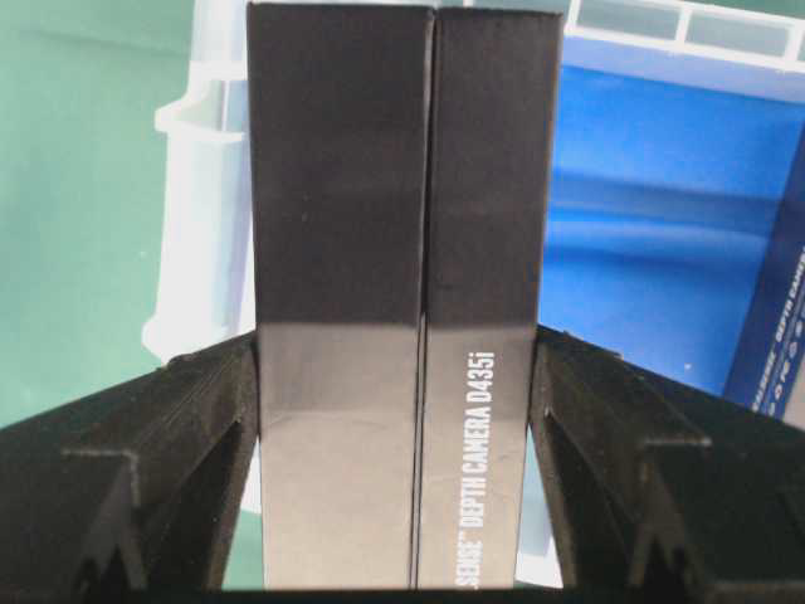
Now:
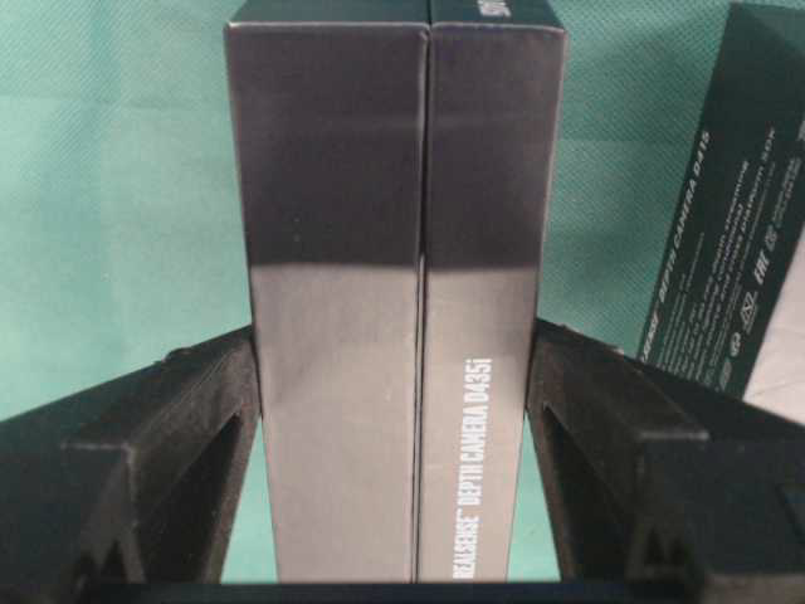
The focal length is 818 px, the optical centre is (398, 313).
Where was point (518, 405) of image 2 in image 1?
moved
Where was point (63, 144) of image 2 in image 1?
hidden
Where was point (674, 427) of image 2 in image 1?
on the gripper
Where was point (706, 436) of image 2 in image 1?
on the gripper
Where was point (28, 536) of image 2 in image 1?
on the gripper
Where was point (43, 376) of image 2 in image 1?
out of view
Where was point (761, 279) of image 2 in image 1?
out of view
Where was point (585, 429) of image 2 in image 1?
on the gripper
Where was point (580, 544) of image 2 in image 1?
on the gripper
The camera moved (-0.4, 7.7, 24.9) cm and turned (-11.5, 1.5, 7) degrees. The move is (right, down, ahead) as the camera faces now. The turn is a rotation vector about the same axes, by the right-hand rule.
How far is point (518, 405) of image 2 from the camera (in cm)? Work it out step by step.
Same point in image 1: it moved, so can't triangulate
Estimated depth ≈ 14.6 cm
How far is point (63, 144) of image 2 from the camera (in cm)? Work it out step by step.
Same point in image 1: hidden, so can't triangulate
Estimated depth ≈ 24.7 cm
